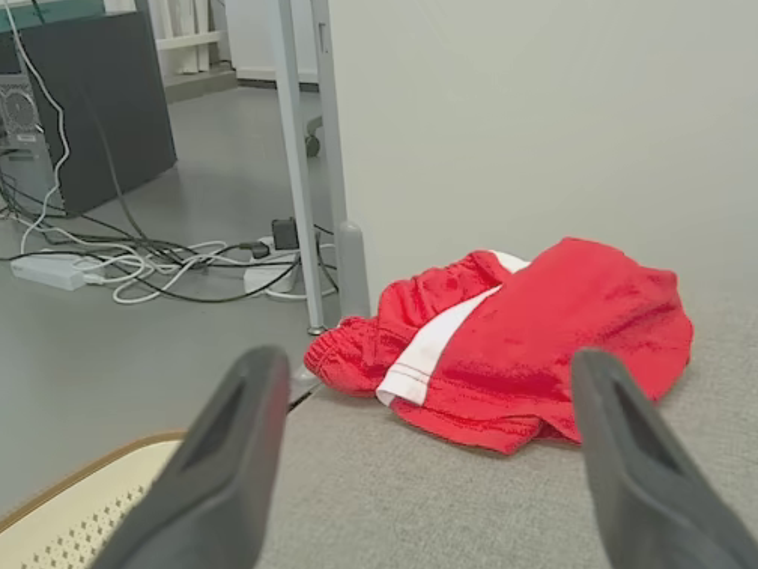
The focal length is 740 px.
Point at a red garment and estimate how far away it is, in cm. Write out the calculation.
Position in the image: (477, 330)
Edge pixels: (320, 379), (688, 321)
Span in pixels = √((688 - 320)² + (379 - 321)²) = 373 px
True span ≈ 20.6 cm
Distance = focal length · true span / span in pixels = 740 · 20.6 / 373 = 40.9 cm
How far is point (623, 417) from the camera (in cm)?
8.7
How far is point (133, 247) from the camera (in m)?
1.638
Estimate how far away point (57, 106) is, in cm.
170.8
